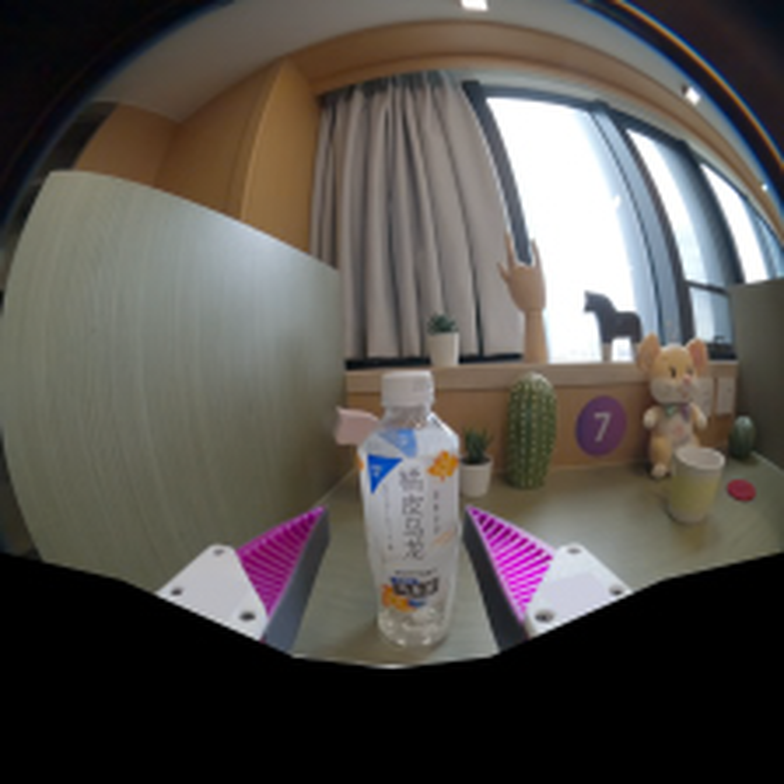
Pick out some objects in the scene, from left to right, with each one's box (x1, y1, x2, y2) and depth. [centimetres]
- gray curtain: [312, 74, 522, 360]; 79.2 cm
- clear plastic bottle: [357, 371, 462, 648]; 15.8 cm
- small potted plant: [427, 315, 458, 368]; 55.5 cm
- small potted plant: [458, 427, 494, 497]; 45.0 cm
- wooden hand model: [500, 234, 550, 364]; 57.1 cm
- green cactus: [508, 374, 556, 490]; 43.6 cm
- black horse figurine: [584, 290, 640, 360]; 50.8 cm

